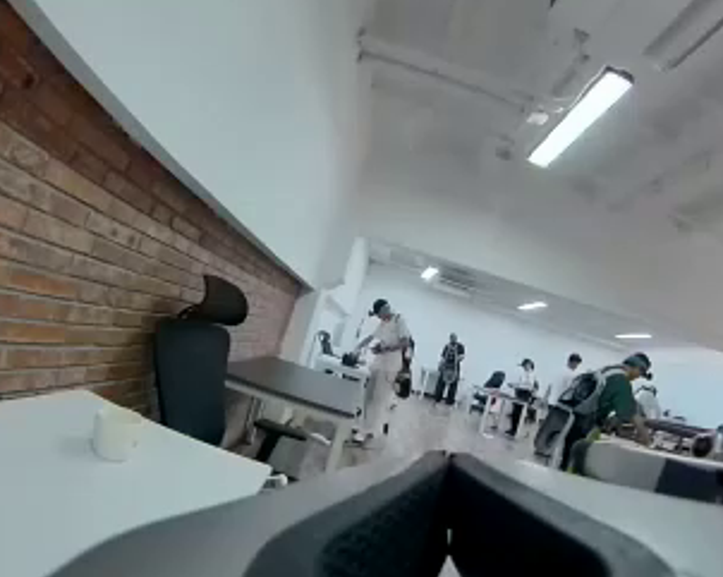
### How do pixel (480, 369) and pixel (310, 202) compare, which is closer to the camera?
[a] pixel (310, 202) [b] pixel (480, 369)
[a]

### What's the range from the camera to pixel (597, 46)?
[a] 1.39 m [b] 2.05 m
[a]

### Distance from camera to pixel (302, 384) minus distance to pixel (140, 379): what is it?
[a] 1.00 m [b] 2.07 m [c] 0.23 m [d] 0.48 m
[a]

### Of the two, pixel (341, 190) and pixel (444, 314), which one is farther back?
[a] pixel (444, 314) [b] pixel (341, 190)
[a]

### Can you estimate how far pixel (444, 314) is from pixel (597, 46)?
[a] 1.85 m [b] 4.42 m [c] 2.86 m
[b]

